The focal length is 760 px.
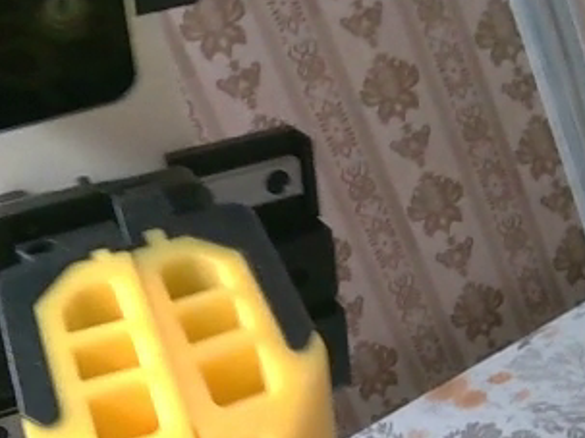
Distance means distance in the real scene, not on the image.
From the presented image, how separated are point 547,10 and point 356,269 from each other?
332 millimetres

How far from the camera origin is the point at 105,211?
156 mm

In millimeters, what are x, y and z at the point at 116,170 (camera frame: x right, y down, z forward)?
(-39, -11, 167)

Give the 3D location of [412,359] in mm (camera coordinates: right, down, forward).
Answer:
(136, 162, 862)

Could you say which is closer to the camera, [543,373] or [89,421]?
[89,421]

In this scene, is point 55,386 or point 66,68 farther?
point 66,68

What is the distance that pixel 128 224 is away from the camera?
145 millimetres

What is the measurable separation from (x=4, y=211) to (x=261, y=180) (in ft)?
0.196

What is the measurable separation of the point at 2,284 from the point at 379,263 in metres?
0.720

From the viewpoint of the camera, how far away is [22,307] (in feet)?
0.423

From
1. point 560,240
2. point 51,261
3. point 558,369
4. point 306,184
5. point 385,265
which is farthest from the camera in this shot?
point 560,240

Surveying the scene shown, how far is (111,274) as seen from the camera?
5.26 inches

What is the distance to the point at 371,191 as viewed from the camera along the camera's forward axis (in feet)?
2.706

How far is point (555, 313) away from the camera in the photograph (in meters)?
0.912

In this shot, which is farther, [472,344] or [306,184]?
[472,344]

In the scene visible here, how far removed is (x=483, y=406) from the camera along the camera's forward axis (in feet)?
2.364

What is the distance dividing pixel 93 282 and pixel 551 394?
64.0 centimetres

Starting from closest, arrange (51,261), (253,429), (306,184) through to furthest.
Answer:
(253,429), (51,261), (306,184)

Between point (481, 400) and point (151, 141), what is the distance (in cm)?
63.3

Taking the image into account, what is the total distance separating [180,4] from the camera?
0.149 meters

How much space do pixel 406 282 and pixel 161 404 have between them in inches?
29.51

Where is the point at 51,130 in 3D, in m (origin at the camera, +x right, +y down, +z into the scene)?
(-0.050, -0.018, 0.154)

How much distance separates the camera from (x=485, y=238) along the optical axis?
87.1 centimetres
